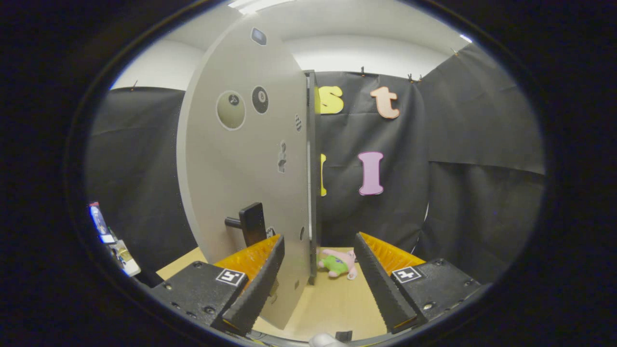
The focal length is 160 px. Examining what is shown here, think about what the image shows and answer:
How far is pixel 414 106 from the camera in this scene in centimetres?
83.6

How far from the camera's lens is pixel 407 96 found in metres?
0.82

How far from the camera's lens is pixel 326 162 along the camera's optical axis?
3.306 ft

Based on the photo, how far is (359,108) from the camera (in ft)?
3.03

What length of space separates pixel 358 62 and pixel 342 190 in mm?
1162

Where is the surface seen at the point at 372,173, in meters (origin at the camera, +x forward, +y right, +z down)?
(0.955, 0.384, -0.015)

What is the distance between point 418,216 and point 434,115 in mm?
829

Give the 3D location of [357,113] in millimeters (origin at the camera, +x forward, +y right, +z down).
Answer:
(931, 300, -473)

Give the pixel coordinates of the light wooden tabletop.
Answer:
(328,304)

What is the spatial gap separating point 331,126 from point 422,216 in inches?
39.50

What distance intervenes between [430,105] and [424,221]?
3.188ft

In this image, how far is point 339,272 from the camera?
56.1 cm

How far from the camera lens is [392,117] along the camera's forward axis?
2.898 ft

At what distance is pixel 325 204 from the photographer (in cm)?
103.0

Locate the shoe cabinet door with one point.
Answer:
[246,158]

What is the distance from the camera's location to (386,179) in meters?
0.94
